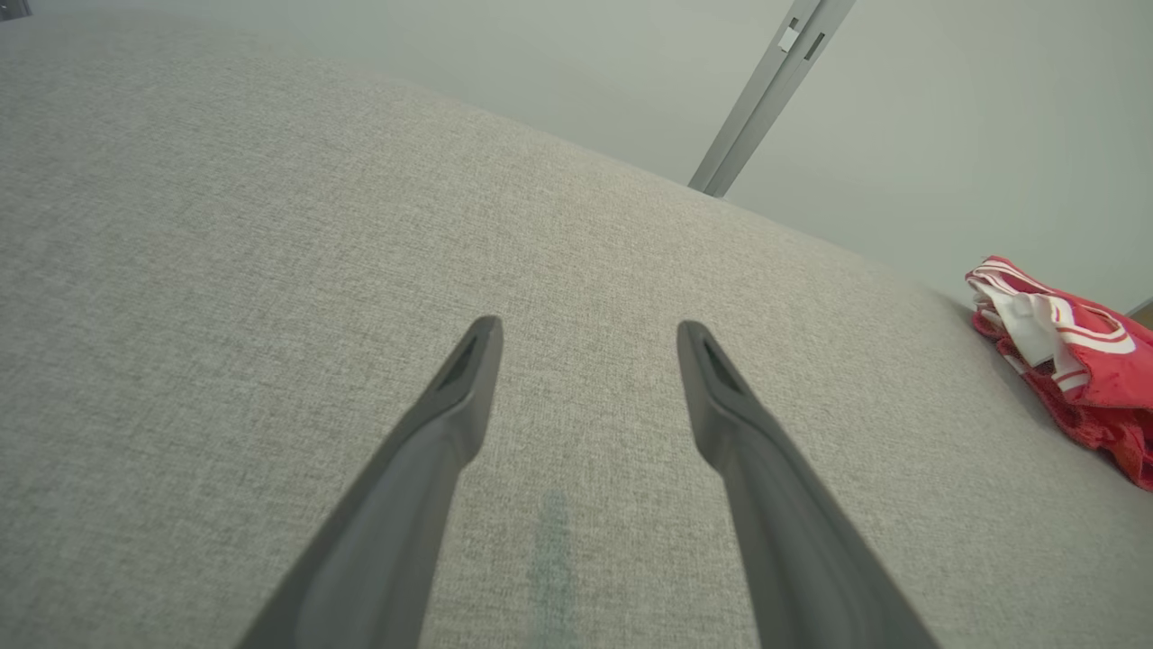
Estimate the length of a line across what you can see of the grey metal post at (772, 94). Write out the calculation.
True span ≈ 6.1 cm
Opposite edges: (749, 78), (786, 103)
Span in pixels = √((786 − 749)² + (103 − 78)²) = 45 px
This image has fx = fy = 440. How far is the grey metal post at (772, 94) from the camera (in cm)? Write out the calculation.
Distance from the camera = focal length × true span ÷ span in pixels = 440 × 6.1 ÷ 45 = 59.6 cm
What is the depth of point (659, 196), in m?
0.333
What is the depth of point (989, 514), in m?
0.210
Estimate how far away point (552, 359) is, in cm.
18.1
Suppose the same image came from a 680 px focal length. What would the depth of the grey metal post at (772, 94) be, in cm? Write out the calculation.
Distance from the camera = focal length × true span ÷ span in pixels = 680 × 6.1 ÷ 45 = 92.2 cm
